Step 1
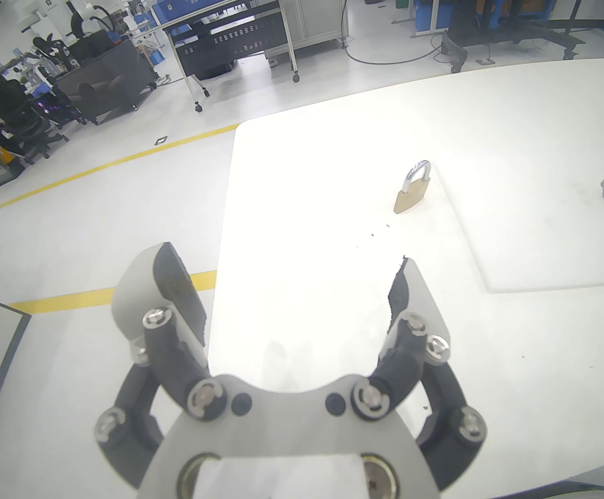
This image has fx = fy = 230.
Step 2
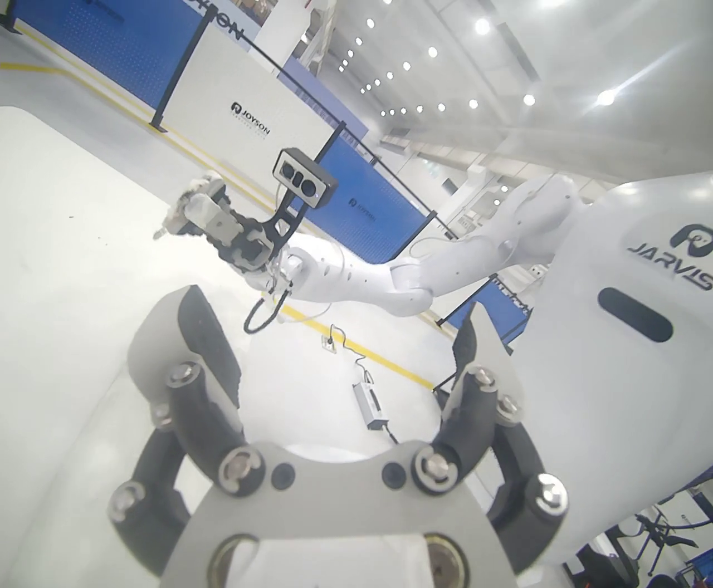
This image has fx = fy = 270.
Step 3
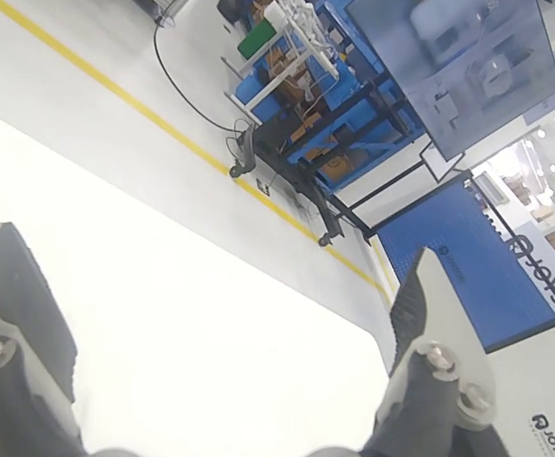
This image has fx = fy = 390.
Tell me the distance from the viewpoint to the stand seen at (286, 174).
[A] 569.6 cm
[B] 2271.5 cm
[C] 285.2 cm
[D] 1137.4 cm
[C] 285.2 cm
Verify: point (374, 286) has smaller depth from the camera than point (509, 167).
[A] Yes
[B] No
[A] Yes
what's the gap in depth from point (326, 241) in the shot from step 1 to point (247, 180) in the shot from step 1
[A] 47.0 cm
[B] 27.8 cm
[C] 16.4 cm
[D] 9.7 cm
[D] 9.7 cm
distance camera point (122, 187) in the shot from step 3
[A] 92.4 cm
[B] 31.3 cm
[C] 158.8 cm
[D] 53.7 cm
[C] 158.8 cm
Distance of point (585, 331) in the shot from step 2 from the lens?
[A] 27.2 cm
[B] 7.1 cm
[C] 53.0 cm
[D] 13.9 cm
[A] 27.2 cm
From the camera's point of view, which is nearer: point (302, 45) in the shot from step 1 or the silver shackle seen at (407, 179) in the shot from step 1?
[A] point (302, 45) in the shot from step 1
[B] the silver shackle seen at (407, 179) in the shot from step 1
[B] the silver shackle seen at (407, 179) in the shot from step 1
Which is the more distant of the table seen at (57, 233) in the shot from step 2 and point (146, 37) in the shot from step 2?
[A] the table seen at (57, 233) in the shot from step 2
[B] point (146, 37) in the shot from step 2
[B] point (146, 37) in the shot from step 2
